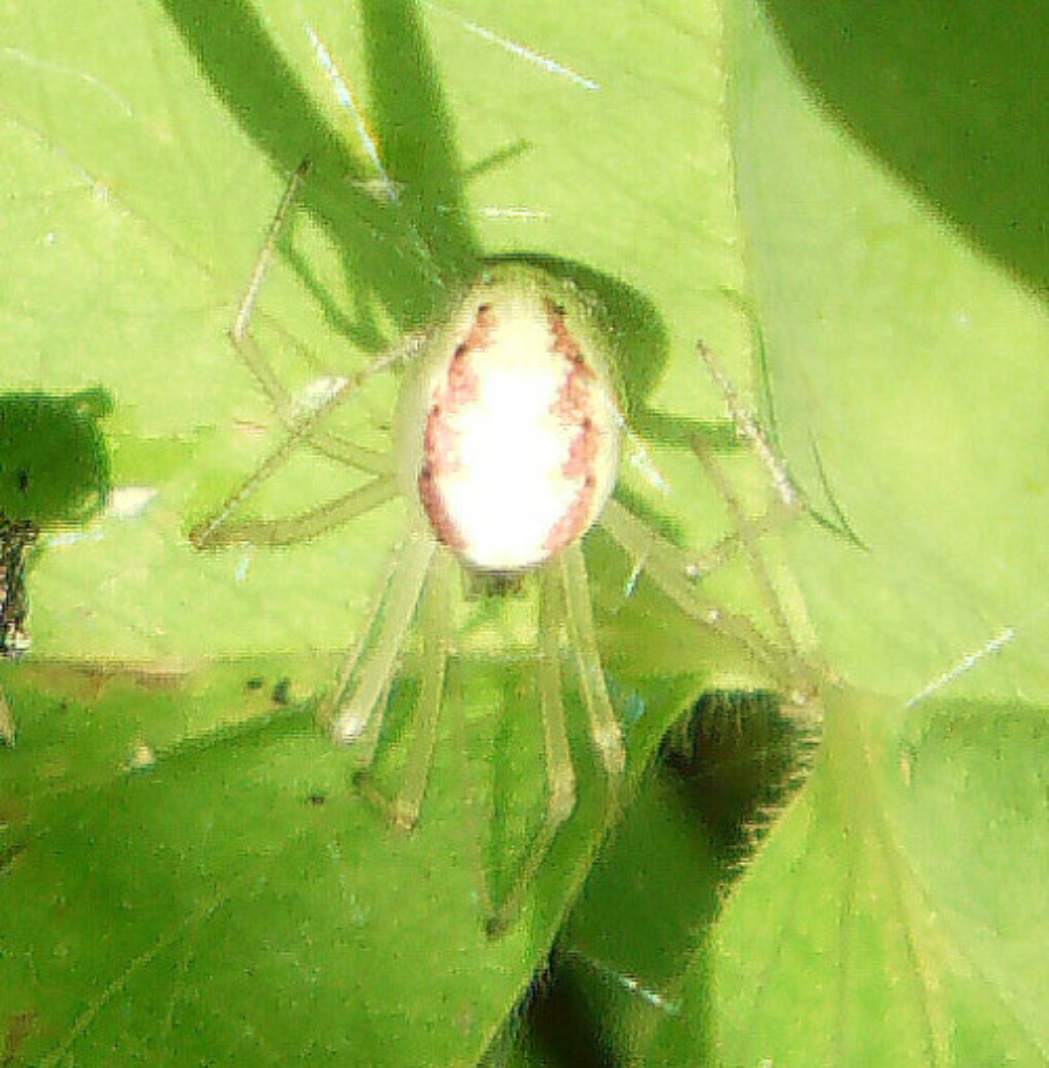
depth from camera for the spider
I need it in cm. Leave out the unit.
3.4
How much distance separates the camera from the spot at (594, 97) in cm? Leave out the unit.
3.1
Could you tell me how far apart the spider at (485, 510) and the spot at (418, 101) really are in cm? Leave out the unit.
0.7
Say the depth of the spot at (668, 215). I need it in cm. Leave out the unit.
3.2
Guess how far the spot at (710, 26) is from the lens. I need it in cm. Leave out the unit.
3.0
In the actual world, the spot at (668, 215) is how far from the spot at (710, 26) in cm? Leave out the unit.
0.3
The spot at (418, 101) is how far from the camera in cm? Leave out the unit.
3.2
